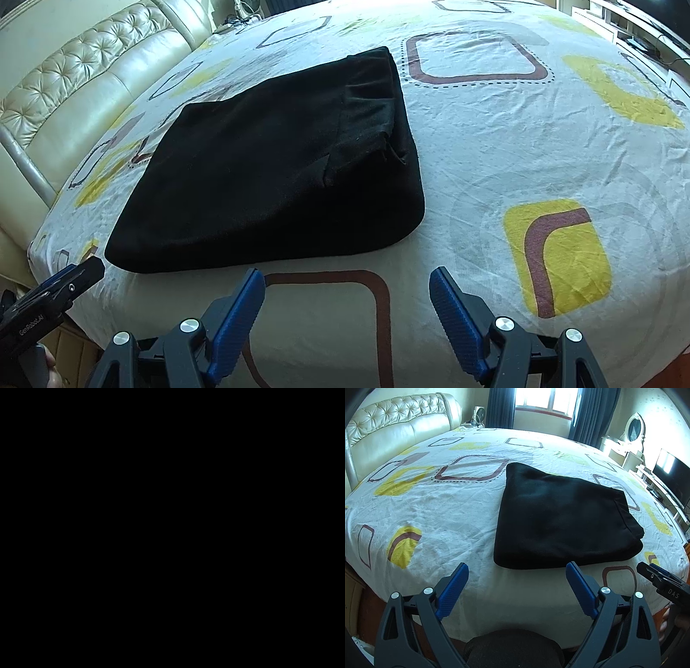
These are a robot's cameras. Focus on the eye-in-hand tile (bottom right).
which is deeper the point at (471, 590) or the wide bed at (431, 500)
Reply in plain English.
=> It would be the wide bed at (431, 500).
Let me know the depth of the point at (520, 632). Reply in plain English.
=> Roughly 10.8 centimeters from the viewpoint.
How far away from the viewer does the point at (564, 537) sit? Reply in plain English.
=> 16.9 centimeters from the camera.
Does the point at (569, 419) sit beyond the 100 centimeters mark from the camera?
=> yes
